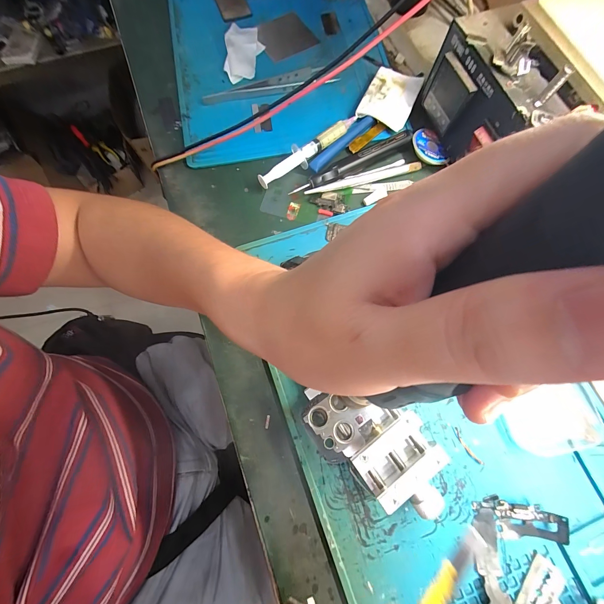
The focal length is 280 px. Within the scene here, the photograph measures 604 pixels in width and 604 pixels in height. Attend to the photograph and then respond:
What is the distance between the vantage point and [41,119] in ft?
3.387

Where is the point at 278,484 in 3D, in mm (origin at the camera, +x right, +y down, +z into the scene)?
(-18, 142, 218)

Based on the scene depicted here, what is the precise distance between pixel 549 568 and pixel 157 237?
36.4 centimetres

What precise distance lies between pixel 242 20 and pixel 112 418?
1.647 feet

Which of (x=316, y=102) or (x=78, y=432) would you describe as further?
(x=316, y=102)

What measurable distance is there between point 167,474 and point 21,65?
92.8cm

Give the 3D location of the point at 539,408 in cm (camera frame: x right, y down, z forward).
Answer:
(19.2, 8.6, 22.6)

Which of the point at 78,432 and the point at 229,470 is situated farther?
the point at 229,470

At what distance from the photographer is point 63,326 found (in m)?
0.469

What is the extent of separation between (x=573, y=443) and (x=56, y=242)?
17.12 inches

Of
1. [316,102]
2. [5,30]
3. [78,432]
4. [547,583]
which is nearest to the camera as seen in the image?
[547,583]

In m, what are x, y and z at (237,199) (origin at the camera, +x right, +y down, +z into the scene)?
(-0.067, -0.106, 0.289)

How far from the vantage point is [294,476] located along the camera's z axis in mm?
219

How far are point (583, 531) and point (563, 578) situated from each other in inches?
1.45

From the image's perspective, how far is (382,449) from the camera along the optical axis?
196mm

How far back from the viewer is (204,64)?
0.326 metres

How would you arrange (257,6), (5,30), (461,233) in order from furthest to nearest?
(5,30)
(257,6)
(461,233)

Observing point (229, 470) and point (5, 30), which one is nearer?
point (229, 470)

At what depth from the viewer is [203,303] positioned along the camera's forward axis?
149mm

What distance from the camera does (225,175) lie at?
0.968ft

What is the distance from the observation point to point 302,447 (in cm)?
22.2

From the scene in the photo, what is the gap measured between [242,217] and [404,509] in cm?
29.0

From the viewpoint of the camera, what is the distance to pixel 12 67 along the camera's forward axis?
2.092 feet
